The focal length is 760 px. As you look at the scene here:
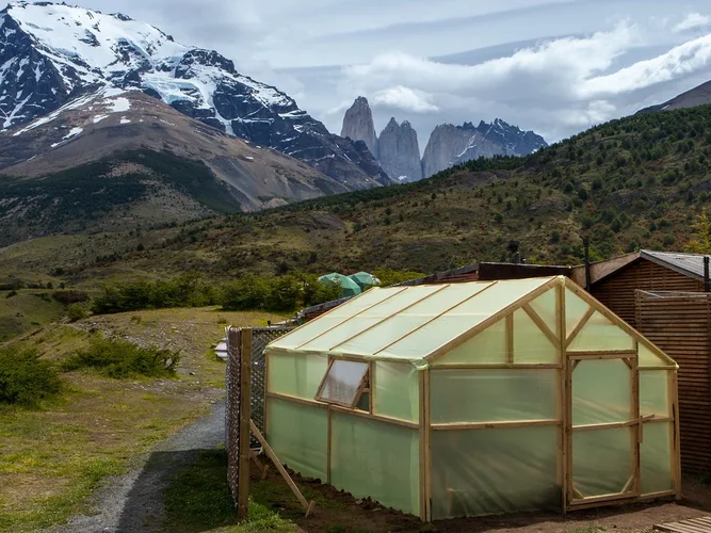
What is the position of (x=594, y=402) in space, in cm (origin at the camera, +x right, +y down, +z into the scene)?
(340, 194, 1088)

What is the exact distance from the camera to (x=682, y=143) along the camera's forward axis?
74.8 meters

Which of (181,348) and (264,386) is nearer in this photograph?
(264,386)

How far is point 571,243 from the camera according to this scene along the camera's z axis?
6362cm

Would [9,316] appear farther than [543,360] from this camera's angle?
Yes

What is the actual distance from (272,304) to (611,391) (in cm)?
3674

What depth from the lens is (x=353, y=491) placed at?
11.4 m

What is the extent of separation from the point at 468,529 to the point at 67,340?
31.9m

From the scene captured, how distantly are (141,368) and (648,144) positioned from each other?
67.2 m

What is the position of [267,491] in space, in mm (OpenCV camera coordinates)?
(-1367, 3483, 11759)

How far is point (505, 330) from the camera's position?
1050 cm

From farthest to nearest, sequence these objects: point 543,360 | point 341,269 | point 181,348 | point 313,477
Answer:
point 341,269 > point 181,348 > point 313,477 > point 543,360

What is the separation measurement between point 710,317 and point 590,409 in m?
3.70

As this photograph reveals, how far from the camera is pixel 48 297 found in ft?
209

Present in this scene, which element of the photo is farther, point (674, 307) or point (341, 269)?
point (341, 269)

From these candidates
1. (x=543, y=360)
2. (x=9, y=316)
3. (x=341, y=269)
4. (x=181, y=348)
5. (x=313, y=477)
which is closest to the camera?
(x=543, y=360)

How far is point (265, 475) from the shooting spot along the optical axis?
1297cm

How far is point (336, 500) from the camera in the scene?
11.2 m

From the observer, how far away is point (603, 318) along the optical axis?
442 inches

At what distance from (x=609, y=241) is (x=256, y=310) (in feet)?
103

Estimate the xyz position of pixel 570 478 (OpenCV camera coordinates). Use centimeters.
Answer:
(294, 289, 1041)

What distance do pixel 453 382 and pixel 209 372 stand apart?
22021 mm

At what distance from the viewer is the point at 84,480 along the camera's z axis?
12.4 metres
